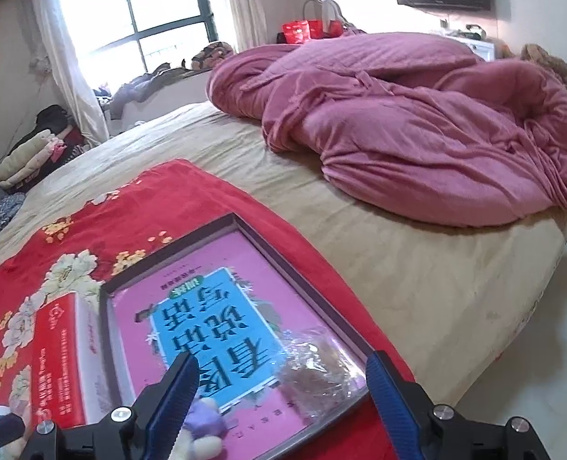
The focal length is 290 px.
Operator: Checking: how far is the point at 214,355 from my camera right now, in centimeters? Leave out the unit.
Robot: 25.8
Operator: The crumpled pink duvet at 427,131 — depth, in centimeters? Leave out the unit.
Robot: 38.6
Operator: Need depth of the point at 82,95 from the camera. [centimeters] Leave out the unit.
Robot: 181.2
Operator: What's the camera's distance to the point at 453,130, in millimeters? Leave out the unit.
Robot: 395
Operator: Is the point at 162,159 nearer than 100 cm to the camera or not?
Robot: Yes.
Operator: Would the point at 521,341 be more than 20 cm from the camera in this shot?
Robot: Yes.
